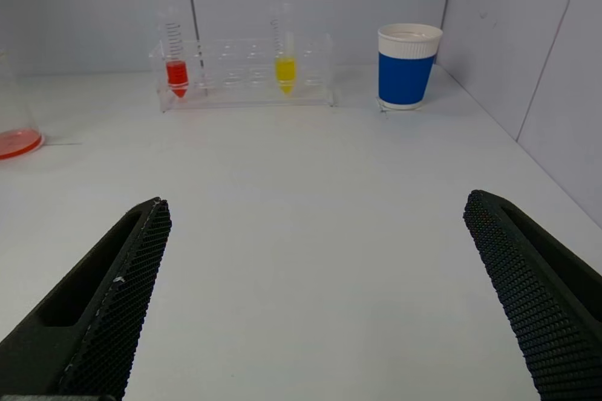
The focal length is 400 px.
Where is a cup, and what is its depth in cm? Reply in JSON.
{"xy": [409, 41], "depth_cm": 45.5}
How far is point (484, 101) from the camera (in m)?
0.510
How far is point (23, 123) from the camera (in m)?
0.450
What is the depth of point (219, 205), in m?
0.364
